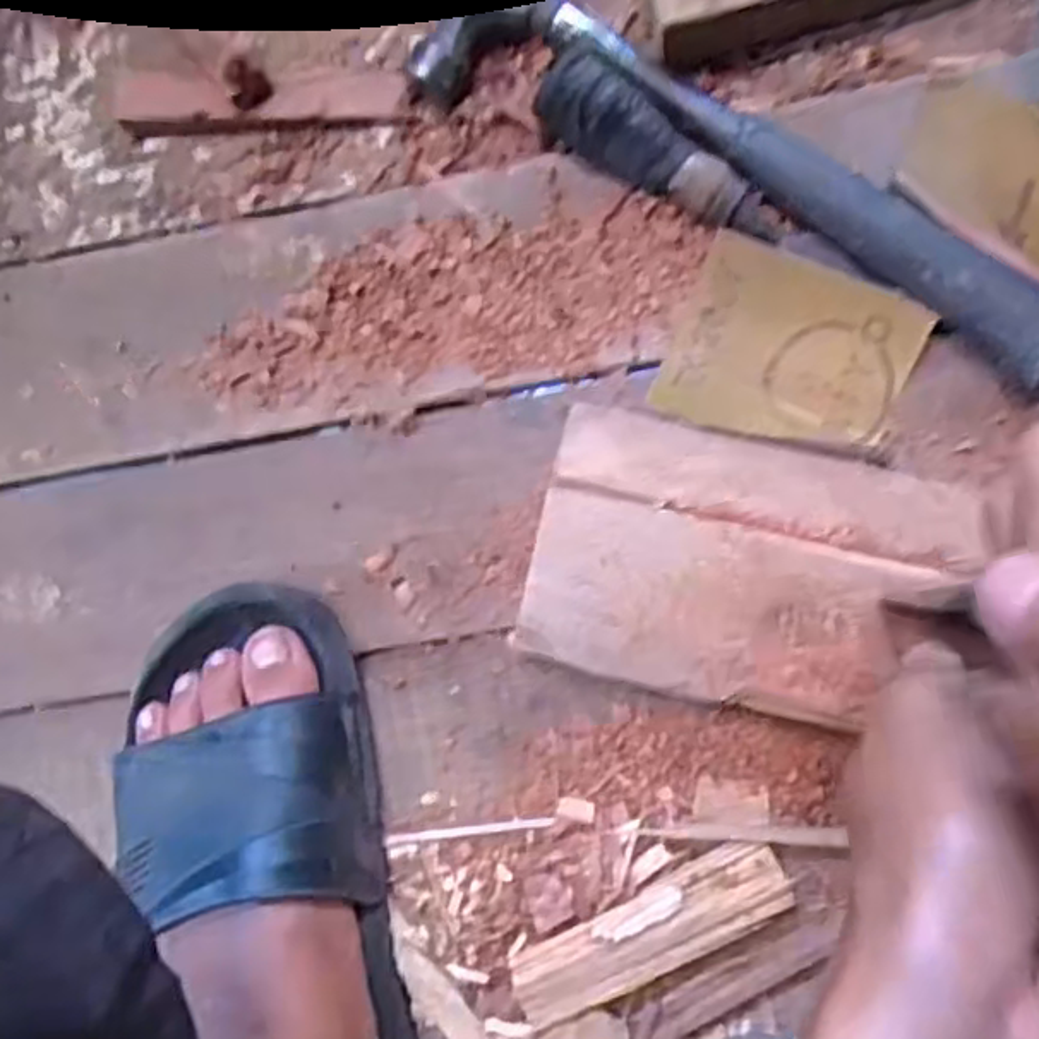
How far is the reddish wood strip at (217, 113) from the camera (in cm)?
47.5
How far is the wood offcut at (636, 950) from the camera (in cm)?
44.3
